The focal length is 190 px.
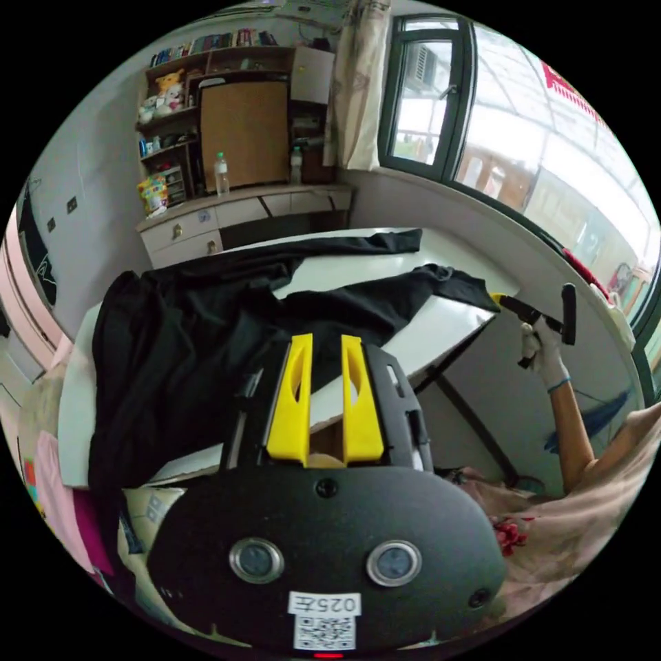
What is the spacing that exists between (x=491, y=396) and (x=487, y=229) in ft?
2.88

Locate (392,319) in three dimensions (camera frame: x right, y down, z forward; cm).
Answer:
(8.4, -2.4, 26.8)

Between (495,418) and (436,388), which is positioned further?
(436,388)

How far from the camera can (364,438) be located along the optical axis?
0.211 feet

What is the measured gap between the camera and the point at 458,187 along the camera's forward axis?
73.5 centimetres

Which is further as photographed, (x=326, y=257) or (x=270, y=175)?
(x=270, y=175)

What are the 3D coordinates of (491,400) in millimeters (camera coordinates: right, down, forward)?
(907, 370, 853)

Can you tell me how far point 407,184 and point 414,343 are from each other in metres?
0.96

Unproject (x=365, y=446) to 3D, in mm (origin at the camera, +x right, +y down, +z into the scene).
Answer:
(11, 39, 62)

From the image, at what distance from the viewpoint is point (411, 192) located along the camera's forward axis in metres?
0.76

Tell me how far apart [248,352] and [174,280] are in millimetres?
235

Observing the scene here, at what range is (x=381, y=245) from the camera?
1.433 ft

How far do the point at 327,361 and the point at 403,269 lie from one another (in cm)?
29.2

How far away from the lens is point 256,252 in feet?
1.11

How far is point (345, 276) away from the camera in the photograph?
0.34 metres

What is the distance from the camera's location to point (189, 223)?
28.39 inches

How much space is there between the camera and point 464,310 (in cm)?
32.0

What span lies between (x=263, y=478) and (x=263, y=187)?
1298mm

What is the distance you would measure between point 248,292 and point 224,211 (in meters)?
0.91

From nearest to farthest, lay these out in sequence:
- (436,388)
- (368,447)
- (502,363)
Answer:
(368,447)
(502,363)
(436,388)

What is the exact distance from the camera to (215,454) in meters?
0.14

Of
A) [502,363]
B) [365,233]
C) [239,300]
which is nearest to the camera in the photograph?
[239,300]

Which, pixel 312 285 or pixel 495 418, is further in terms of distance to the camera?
pixel 495 418
